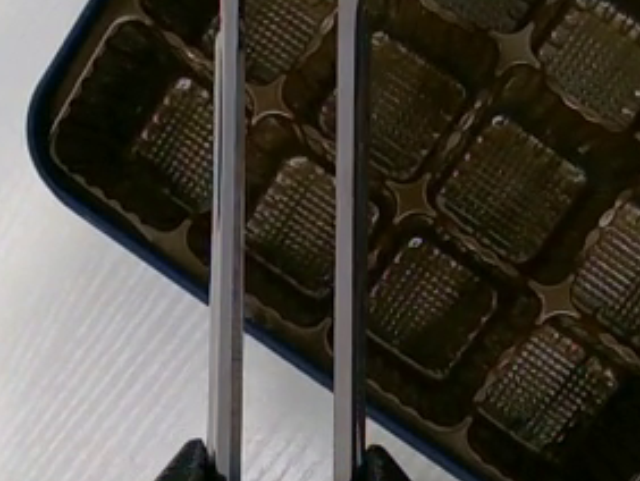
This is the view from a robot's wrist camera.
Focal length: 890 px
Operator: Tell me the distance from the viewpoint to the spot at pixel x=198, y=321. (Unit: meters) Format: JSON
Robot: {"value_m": 0.275}
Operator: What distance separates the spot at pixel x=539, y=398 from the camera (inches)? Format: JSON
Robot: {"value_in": 10.3}
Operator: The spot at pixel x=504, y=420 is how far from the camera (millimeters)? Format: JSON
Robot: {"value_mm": 260}
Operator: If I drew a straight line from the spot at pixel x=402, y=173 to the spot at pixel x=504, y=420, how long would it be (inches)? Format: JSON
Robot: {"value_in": 3.1}
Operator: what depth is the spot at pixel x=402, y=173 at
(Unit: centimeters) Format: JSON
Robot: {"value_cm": 26.5}
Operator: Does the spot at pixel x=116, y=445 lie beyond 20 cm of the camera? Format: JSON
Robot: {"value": true}
